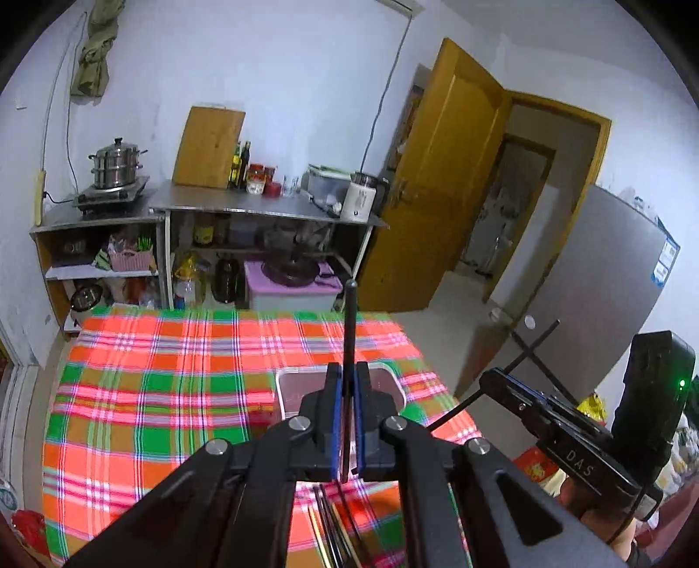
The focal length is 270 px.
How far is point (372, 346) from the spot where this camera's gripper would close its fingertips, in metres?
0.465

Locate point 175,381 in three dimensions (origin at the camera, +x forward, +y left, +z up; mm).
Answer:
(353, 272, -130)

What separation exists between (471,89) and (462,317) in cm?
195.7

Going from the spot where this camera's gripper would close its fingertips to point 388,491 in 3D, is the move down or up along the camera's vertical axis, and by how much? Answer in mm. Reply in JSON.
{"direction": "down", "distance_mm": 241}

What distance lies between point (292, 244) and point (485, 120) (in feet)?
5.069

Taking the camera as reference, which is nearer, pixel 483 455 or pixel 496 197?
pixel 483 455

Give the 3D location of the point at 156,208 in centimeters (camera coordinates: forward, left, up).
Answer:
(84.2, 76.2, 37.2)

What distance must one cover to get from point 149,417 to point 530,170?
387.5cm

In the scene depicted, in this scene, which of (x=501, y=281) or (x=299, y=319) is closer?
(x=299, y=319)

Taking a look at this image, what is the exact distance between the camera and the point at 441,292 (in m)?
2.708

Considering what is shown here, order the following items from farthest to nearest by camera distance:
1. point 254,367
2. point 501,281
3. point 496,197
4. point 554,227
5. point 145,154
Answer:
point 496,197
point 501,281
point 554,227
point 145,154
point 254,367

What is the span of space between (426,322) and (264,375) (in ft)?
6.154

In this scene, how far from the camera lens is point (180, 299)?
1236mm

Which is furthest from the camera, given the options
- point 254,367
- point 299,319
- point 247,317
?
point 299,319

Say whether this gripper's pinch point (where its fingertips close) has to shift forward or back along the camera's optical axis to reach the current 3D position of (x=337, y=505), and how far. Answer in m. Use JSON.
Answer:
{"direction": "forward", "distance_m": 0.151}

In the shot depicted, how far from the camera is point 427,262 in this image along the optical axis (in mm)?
1900

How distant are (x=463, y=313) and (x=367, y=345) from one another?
2.207 metres

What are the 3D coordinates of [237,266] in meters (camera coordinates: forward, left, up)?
(1.530, 0.652, 0.206)

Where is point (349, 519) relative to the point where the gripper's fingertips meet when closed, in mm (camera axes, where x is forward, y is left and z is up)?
(137, -5, -253)

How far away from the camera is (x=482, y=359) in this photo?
1919 millimetres

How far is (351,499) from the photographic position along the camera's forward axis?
0.293 metres

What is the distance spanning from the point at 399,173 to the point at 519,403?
1.442 m

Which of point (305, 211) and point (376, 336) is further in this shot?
point (305, 211)

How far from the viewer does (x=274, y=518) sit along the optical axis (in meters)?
0.042

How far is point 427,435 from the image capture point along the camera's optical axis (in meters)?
0.072

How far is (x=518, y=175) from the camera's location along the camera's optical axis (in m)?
2.735

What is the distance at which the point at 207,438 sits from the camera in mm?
299
